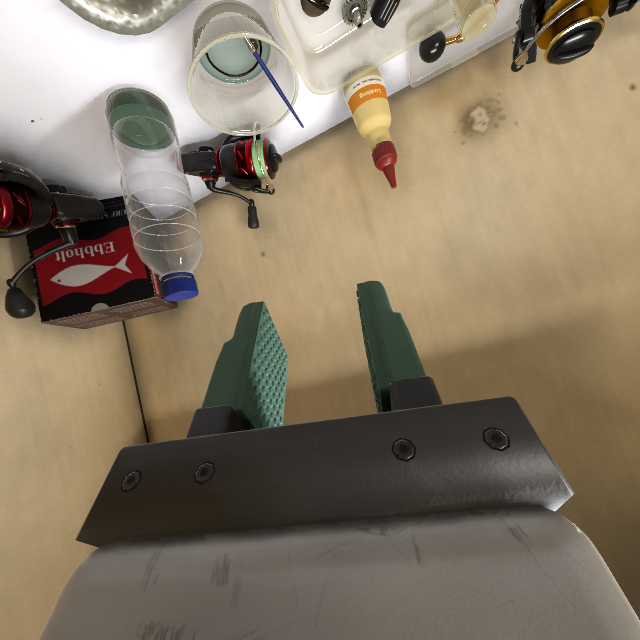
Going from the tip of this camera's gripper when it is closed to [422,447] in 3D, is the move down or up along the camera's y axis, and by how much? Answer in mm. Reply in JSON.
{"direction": "down", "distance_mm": 24}

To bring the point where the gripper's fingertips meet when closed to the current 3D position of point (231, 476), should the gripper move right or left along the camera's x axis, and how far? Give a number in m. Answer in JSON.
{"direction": "left", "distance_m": 0.018}

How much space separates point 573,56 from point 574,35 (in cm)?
1.4

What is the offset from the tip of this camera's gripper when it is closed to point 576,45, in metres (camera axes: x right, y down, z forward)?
(0.197, -0.213, 0.089)

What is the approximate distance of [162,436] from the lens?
0.509m

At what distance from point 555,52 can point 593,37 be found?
0.022 metres

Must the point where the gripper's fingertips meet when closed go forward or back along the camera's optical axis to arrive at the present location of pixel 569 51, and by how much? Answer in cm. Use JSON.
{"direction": "forward", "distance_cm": 9.2}

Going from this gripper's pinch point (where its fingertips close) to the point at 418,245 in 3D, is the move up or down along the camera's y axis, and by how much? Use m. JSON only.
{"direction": "up", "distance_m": 0.095}

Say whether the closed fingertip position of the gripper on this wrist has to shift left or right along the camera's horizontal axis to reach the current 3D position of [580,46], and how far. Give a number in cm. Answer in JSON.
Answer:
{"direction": "right", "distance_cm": 20.1}

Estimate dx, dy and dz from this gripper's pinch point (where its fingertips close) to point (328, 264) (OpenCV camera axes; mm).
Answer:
(12, -80, 270)

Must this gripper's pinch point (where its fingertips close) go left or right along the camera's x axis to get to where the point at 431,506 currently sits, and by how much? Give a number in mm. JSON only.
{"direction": "right", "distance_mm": 20}

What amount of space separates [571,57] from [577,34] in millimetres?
14

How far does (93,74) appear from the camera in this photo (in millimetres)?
258

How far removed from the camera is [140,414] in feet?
1.707

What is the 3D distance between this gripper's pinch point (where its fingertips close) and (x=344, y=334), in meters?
0.265

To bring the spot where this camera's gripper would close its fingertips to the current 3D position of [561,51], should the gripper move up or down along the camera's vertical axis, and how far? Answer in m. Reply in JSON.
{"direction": "up", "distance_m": 0.213}

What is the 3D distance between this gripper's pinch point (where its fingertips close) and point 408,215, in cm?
29.1

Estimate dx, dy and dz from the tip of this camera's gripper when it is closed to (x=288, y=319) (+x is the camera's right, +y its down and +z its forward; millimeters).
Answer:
(-46, -3, 291)

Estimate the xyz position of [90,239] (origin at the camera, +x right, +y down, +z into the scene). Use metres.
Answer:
(-0.325, -0.114, 0.406)

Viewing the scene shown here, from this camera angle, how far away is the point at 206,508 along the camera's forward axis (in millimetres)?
57
